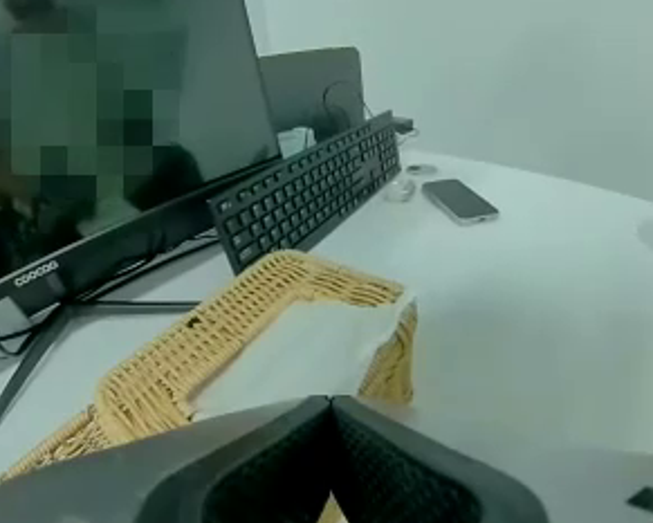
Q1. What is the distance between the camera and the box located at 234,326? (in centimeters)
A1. Roughly 21.1 cm from the viewpoint.

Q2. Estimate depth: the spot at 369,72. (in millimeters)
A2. 786 mm or so.

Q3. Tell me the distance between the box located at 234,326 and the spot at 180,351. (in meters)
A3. Looks like 0.037 m.

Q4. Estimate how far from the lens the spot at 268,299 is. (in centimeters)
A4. It's roughly 23.1 cm from the lens.

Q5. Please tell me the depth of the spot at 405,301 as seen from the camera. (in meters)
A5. Maybe 0.210 m.

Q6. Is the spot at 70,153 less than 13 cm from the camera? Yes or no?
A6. No.

